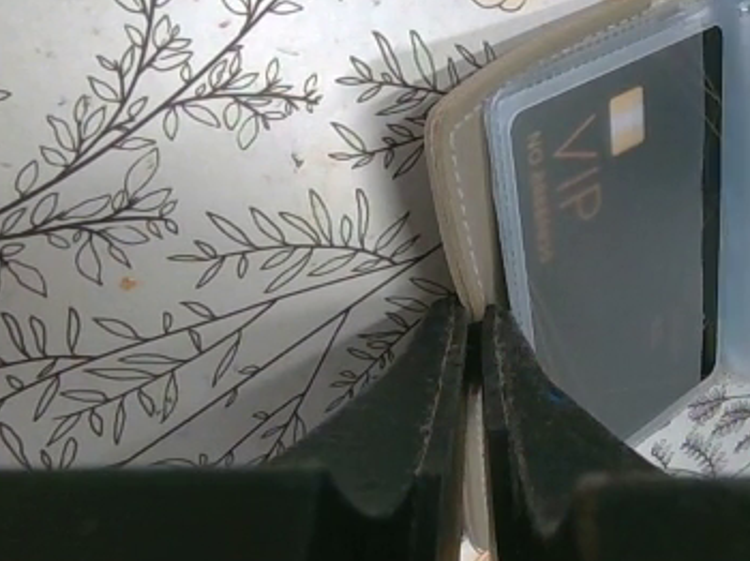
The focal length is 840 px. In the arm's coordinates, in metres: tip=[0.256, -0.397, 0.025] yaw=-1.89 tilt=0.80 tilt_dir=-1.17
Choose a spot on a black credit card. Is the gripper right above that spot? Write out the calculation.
Black credit card: pixel (618, 236)
Going straight down, the gripper lands at: (473, 325)
Offset right in the image: about 0.032 m
Offset up in the image: about 0.011 m
Image right, in the arm's axes = (cos(yaw), sin(yaw)) = (cos(-1.89), sin(-1.89)) = (-0.314, -0.949)
Image up, in the arm's axes = (-sin(yaw), cos(yaw)) = (0.949, -0.314)
Move = offset right * image right + offset up * image up = 0.032 * (-0.314, -0.949) + 0.011 * (0.949, -0.314) = (0.000, -0.034) m
Goal = tip + move = (0.256, -0.397) + (0.000, -0.034) = (0.256, -0.431) m
Distance to move = sqrt(0.000^2 + (-0.034)^2) = 0.034 m
Lined up (within 0.02 m)? 0.034 >= 0.02, so no
